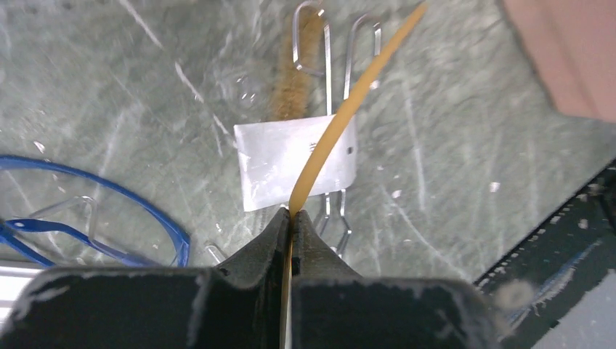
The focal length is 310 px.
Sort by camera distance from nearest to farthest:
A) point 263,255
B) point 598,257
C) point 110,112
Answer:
point 263,255
point 110,112
point 598,257

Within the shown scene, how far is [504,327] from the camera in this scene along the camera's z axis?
33.4cm

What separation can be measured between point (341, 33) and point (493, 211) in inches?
8.79

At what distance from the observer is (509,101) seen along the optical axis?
11.39 inches

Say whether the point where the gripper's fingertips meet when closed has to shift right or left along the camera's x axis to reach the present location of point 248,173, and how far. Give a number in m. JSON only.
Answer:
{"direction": "left", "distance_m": 0.033}

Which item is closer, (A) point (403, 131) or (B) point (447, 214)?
(A) point (403, 131)

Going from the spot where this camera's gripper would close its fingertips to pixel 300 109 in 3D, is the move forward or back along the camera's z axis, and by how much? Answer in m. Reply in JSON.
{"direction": "forward", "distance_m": 0.083}

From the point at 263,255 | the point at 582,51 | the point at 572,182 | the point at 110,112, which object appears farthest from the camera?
the point at 572,182

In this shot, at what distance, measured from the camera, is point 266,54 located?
227mm

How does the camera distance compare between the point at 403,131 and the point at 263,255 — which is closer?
the point at 263,255

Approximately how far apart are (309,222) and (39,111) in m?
0.197

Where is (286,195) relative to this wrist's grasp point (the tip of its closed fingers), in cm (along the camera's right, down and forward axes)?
(-0.9, -0.4, 7.5)

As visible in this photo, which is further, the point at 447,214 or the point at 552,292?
the point at 552,292

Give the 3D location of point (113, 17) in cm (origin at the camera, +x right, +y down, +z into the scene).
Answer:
(-12.4, -10.2, 19.9)

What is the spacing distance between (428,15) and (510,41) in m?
0.087

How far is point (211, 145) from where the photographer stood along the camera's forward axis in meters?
0.228

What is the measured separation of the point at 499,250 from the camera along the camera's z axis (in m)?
0.318

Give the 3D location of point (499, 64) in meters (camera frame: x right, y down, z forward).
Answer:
(0.173, -0.101, 0.280)

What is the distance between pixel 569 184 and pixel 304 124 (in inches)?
11.87

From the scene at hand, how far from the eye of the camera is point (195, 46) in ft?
0.703

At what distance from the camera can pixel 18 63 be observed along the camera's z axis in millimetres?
191

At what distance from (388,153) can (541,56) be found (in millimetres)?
159

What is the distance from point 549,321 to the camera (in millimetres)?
350

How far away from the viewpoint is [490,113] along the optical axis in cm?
28.7

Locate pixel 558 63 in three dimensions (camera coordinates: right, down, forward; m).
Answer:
(0.211, -0.095, 0.260)

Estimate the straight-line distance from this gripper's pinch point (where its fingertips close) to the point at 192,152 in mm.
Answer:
114

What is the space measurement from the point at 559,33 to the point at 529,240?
0.659 ft
